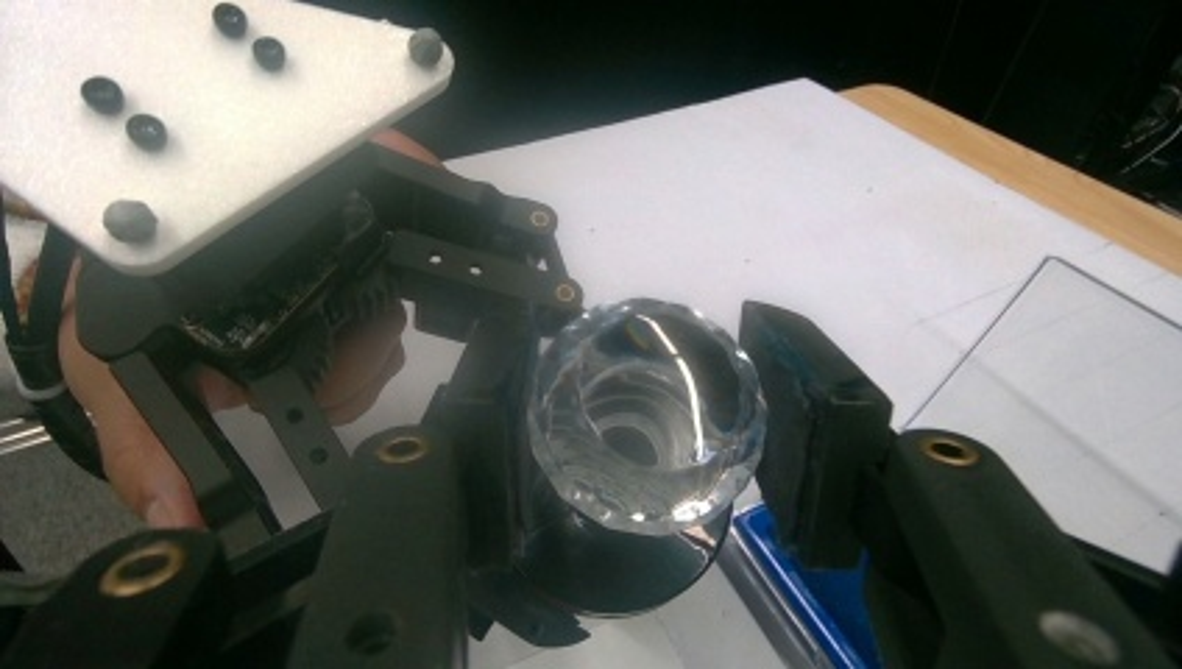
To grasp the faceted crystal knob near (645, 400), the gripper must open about 0.033 meters.
